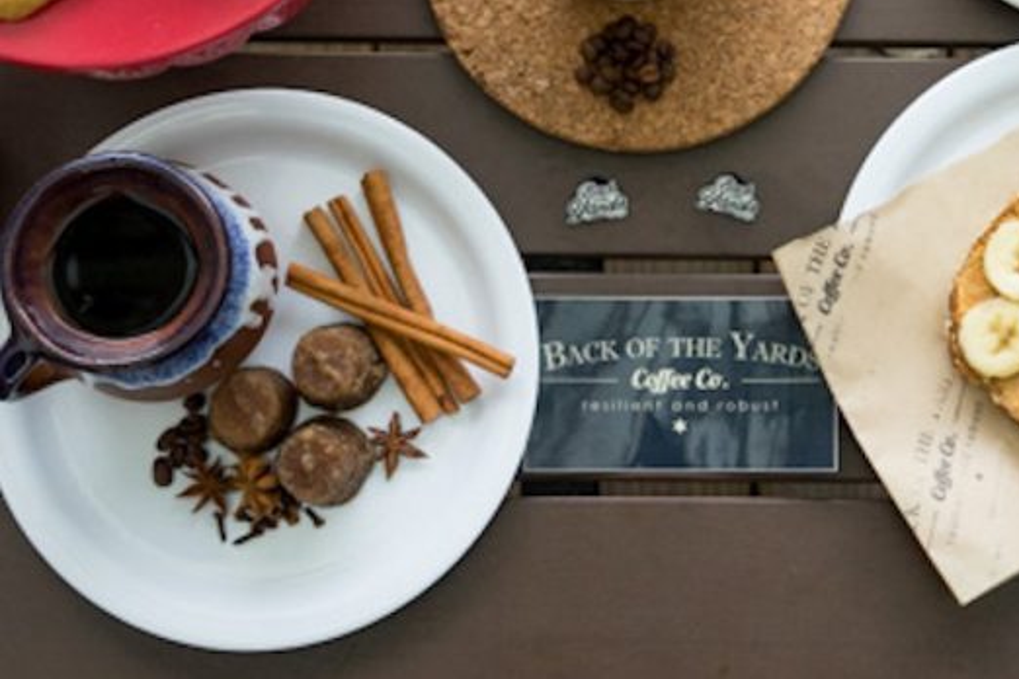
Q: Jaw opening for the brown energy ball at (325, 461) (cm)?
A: about 2.9 cm
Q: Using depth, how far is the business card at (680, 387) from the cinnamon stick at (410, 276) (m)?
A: about 0.090 m
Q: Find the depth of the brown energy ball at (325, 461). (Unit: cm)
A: about 64.2 cm
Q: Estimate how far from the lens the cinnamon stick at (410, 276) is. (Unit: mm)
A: about 665 mm
